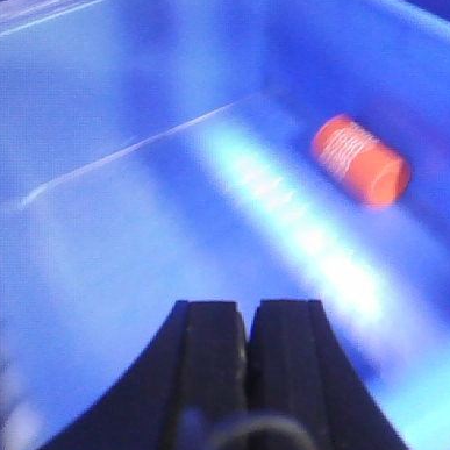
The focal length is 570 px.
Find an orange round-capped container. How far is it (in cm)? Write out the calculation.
Pixel: (356, 158)
Edge pixels: (318, 131), (401, 193)
Apparent size = √((401 − 318)² + (193 − 131)²) = 104 px
Actual size ≈ 8.7 cm
Depth = focal length × actual size ÷ apparent size = 570 × 8.7 ÷ 104 = 47.7 cm
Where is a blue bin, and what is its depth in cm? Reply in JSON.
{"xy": [123, 133], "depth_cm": 53.0}
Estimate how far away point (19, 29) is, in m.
0.471
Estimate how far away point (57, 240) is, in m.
0.487
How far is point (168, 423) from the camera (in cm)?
7.5
